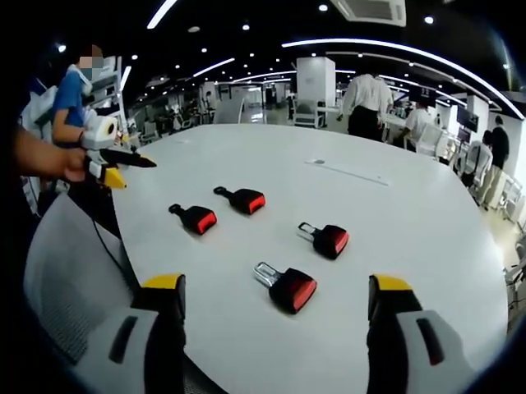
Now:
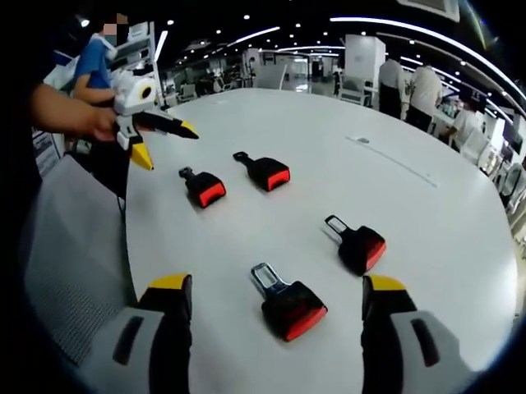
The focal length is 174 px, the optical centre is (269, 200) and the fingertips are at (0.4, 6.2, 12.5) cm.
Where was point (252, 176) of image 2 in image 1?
[234, 204]
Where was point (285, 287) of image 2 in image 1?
[282, 274]
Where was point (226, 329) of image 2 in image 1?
[243, 315]
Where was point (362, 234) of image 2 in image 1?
[327, 230]
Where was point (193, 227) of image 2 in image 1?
[195, 249]
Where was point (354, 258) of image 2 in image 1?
[326, 248]
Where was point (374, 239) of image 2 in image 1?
[337, 232]
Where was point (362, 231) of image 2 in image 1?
[327, 228]
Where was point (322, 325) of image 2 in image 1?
[316, 296]
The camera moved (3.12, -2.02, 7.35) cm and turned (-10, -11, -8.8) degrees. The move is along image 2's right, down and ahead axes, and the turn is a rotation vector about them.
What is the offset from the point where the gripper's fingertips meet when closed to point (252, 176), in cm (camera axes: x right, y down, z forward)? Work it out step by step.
Match in image 1: (234, 204)
Lens distortion: small
With the camera's turn undone = (234, 204) rotated by (10, 11, 8.8) degrees = (270, 171)
Parallax in x = 270 - 252 = 18 px
Pixels from centre = 270 - 269 = 1 px
Depth = (focal length · move right - pixels from centre · move ahead) / parallax = (174 · 3.12 - 1 · 7.35) / 18 = (542.88 - 7.35) / 18 = 535.53 / 18 = 29.8 cm
Right of the camera ≈ -2.9 cm
Down from the camera ≈ -4.3 cm
Offset = (right, down, depth) - fingertips = (-2.9, -4.3, 29.8) - (0.4, 6.2, 12.5) = (-3.3, -10.5, 17.3) cm
Is that point where the fingertips would close? no
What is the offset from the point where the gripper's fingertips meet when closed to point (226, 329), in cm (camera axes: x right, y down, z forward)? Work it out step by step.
Match in image 1: (243, 315)
Lens distortion: too large to triangulate
Depth ≈ 13.5 cm
Right of the camera ≈ -4.3 cm
Down from the camera ≈ 12.9 cm
Offset = (right, down, depth) - fingertips = (-4.3, 12.9, 13.5) - (0.4, 6.2, 12.5) = (-4.7, 6.7, 1.0) cm
Is that point where the fingertips would close? no
